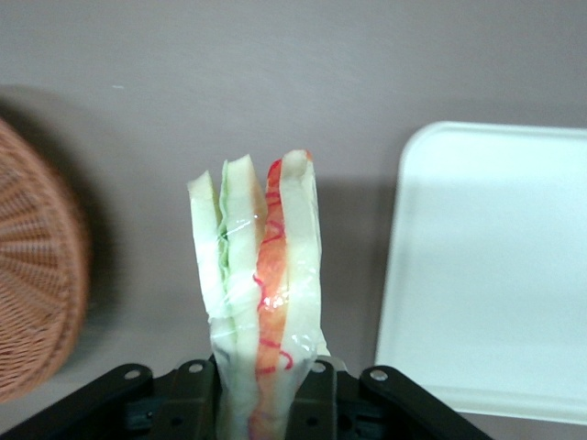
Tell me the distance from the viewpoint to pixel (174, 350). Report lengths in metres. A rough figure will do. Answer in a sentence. I'd say 0.36 m.
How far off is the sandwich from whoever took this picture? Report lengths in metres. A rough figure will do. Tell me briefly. Somewhere near 0.12 m.
